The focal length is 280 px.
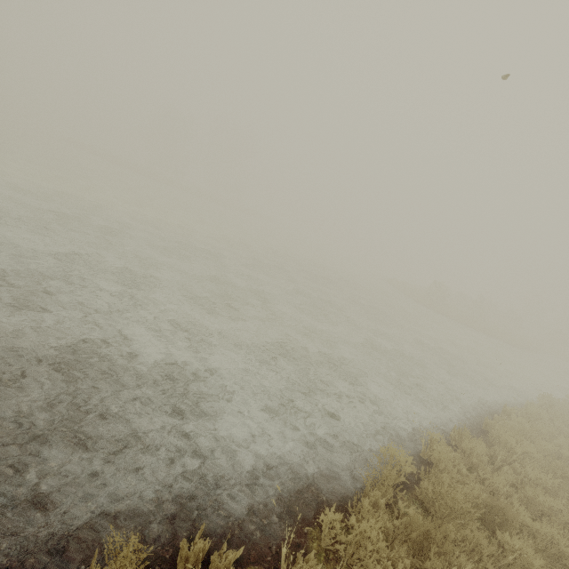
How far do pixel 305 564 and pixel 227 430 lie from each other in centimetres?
224

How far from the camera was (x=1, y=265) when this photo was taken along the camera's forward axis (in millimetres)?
6992

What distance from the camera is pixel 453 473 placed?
539 centimetres

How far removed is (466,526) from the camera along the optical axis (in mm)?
4383

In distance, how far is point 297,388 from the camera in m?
7.06

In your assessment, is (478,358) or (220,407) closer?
(220,407)

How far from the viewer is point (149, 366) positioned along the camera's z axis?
5738 millimetres

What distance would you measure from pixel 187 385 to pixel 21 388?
2480 mm

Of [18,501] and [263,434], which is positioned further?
[263,434]

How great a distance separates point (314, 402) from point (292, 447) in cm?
170

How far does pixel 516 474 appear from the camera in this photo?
265 inches

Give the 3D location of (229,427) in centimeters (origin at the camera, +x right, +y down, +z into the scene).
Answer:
(-98, 257, 512)

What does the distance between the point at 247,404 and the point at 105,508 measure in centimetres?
289

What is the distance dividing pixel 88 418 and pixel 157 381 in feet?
4.36

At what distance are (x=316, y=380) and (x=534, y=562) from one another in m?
4.81

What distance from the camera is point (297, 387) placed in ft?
23.4

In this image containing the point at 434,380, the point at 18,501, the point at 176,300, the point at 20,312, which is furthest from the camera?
the point at 434,380

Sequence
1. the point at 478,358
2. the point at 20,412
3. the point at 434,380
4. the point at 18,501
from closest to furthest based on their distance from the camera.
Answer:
the point at 18,501, the point at 20,412, the point at 434,380, the point at 478,358

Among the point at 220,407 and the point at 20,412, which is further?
the point at 220,407
